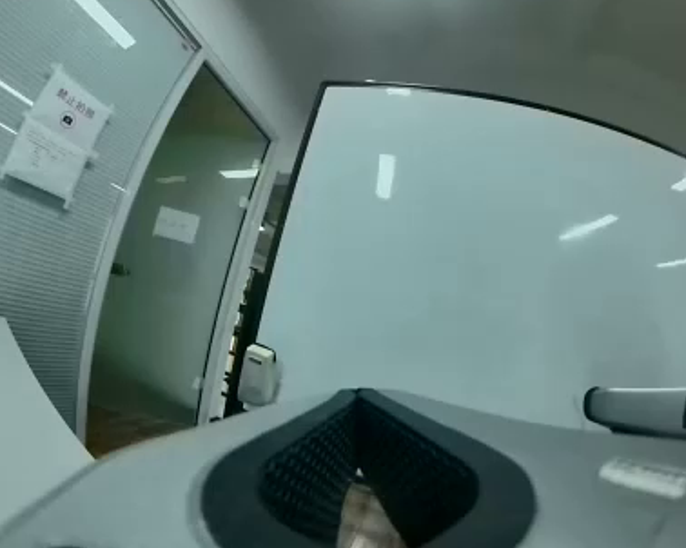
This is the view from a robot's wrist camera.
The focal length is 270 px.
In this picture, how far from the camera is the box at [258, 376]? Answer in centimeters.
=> 50.1
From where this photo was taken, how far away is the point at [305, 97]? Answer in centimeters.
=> 209.5
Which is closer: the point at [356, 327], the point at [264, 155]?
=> point at [356, 327]
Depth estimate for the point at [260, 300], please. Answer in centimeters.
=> 59.3
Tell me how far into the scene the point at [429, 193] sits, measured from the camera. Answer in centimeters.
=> 56.3
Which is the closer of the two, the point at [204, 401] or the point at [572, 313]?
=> point at [572, 313]
